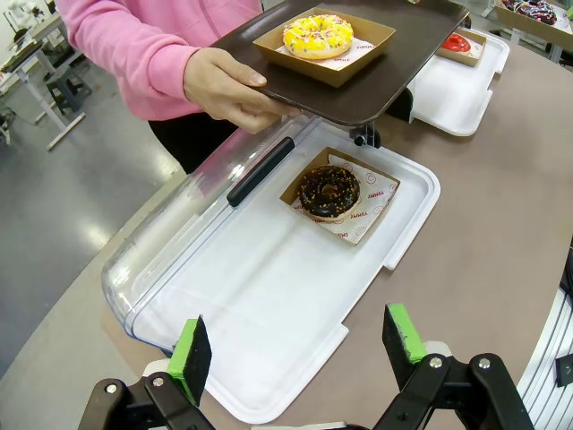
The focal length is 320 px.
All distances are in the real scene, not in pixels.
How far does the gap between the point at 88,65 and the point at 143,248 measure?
4147 mm

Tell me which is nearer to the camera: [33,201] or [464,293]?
[464,293]

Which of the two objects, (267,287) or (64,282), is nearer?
(267,287)

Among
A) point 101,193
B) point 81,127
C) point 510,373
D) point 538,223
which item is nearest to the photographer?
point 510,373

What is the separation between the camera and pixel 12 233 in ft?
6.407

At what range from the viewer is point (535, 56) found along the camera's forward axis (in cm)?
63.1

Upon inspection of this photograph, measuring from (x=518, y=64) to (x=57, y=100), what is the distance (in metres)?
3.741

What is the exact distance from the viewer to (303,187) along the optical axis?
502 mm

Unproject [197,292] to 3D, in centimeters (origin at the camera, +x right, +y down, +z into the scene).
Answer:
(-13.6, 11.1, 47.5)

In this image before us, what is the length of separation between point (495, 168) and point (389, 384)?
40.5cm

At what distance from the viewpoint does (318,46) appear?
346 millimetres

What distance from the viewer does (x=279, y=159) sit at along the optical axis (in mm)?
328

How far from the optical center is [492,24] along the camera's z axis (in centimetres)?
221.6

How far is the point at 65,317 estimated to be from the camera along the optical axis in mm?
1495

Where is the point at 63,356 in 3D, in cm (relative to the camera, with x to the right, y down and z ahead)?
(-123.2, 75.2, 137.5)

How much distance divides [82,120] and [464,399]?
10.618 feet

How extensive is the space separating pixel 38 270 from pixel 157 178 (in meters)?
1.068

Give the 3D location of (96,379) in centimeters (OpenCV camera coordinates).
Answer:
(-95.1, 79.8, 128.7)

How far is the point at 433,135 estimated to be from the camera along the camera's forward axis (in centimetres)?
54.6

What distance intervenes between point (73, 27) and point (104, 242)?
5.179 feet

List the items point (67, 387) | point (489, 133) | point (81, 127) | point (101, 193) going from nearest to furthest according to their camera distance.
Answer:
point (489, 133), point (67, 387), point (101, 193), point (81, 127)

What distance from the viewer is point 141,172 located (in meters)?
1.967
